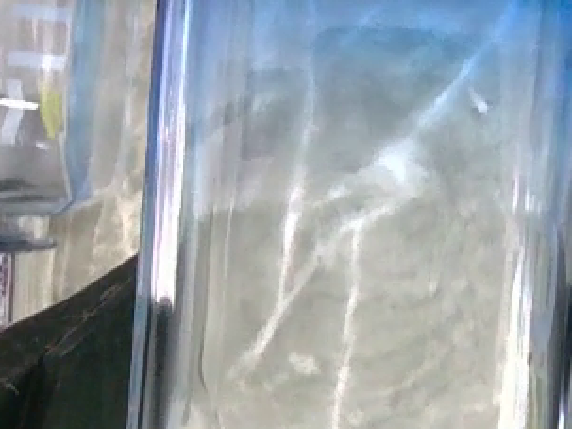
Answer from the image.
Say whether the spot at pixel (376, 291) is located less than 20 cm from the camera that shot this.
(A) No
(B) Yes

B

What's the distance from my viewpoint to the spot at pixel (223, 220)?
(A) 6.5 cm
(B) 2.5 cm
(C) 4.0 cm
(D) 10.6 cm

D

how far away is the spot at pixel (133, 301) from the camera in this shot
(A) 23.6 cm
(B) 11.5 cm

B

